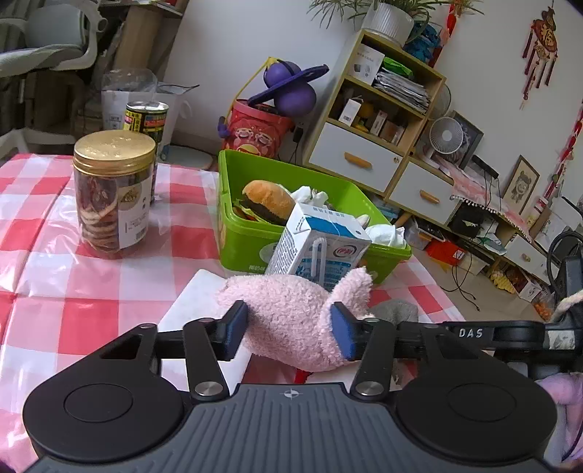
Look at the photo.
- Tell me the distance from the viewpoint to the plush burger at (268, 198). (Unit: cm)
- 28.6 cm
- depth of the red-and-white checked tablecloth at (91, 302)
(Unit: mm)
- 187 mm
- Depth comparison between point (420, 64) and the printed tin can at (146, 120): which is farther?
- Point (420, 64)
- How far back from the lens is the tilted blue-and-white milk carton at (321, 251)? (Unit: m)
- 0.219 m
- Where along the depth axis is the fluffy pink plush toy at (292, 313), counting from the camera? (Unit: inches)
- 5.0 in
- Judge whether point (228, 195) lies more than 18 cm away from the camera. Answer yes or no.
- Yes
